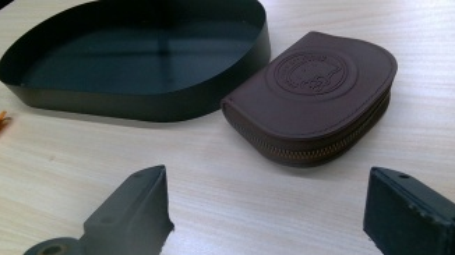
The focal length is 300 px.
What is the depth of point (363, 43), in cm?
20.9
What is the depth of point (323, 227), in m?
0.16
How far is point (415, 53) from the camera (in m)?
0.23
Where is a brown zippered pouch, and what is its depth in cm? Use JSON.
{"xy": [309, 105], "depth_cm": 18.2}
